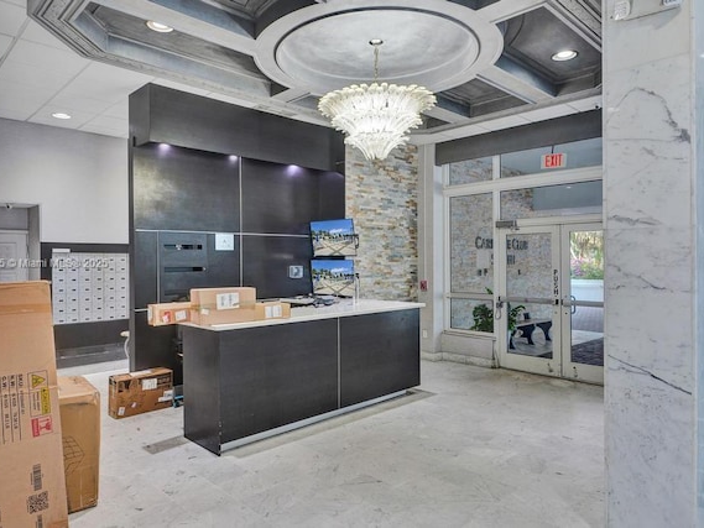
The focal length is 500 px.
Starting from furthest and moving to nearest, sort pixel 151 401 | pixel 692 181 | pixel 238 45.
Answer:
pixel 151 401, pixel 238 45, pixel 692 181

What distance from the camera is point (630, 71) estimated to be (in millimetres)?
2626

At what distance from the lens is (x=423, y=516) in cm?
309

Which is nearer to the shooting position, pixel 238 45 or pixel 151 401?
pixel 238 45

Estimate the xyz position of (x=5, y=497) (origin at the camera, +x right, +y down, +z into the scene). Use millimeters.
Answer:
(-1613, 1088, 2274)

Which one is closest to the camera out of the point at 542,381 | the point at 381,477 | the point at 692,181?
the point at 692,181

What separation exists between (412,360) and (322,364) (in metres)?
1.47

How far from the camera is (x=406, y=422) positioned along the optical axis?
16.0ft

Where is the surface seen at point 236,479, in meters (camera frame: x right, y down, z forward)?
(-0.84, 1.56, 3.58)

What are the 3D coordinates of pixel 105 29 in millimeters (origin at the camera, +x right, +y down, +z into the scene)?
(-2258, -2154, 4497)

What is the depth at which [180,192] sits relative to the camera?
233 inches

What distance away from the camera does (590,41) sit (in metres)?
4.36

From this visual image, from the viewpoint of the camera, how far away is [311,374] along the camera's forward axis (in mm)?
4720

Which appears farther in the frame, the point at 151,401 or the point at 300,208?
the point at 300,208

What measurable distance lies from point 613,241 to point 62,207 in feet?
24.6

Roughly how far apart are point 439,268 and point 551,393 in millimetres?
2668

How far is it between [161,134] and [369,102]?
2.48 meters

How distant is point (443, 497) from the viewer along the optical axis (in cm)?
334

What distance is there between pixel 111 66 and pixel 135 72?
0.22 metres

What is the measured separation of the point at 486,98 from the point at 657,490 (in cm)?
514

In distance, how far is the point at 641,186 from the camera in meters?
2.60

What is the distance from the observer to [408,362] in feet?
19.2

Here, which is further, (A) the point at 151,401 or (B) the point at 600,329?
(B) the point at 600,329
